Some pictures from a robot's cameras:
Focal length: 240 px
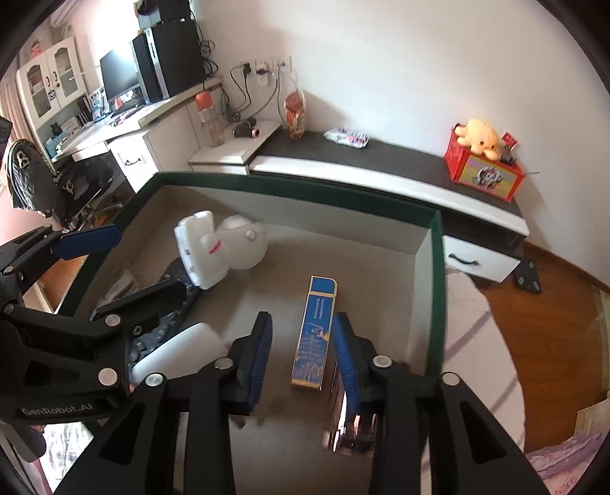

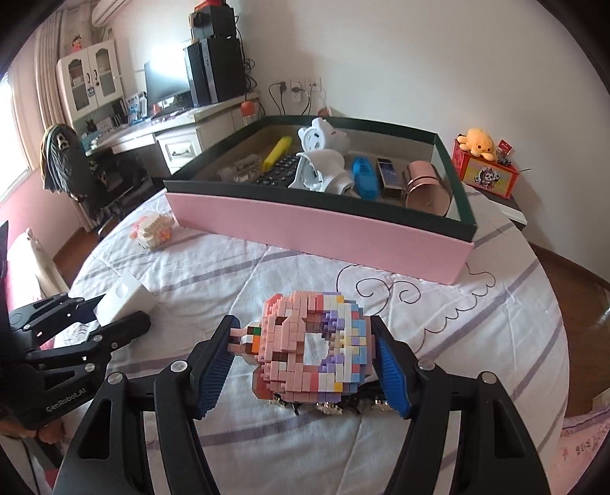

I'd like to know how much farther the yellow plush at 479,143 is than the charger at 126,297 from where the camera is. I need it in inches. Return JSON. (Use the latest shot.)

{"result_in": 22.4}

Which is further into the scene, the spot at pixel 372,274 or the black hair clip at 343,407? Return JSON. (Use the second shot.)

{"result": "spot at pixel 372,274"}

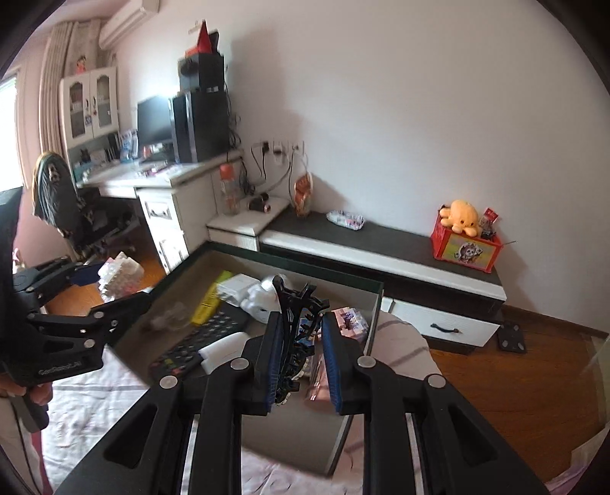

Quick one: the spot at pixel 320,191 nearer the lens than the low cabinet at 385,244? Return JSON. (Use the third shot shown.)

{"result": false}

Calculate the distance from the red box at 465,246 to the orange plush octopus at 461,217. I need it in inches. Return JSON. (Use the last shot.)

{"result_in": 5.2}

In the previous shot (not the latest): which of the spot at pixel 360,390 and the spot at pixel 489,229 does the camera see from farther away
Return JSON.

{"result": "spot at pixel 489,229"}

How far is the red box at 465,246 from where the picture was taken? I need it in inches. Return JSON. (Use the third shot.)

{"result_in": 33.3}

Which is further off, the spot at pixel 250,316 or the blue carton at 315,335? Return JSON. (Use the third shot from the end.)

{"result": "spot at pixel 250,316"}

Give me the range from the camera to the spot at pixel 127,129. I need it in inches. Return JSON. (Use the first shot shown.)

{"result_in": 23.6}

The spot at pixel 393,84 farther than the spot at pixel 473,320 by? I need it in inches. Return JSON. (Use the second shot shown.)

{"result_in": 27.6}

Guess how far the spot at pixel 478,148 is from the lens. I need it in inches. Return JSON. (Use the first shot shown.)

{"result_in": 23.4}

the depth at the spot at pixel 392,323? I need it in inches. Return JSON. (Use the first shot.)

{"result_in": 6.3}

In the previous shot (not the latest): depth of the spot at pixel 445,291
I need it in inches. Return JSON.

{"result_in": 6.1}

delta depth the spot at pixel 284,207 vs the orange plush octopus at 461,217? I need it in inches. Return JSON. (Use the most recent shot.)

{"result_in": 17.0}

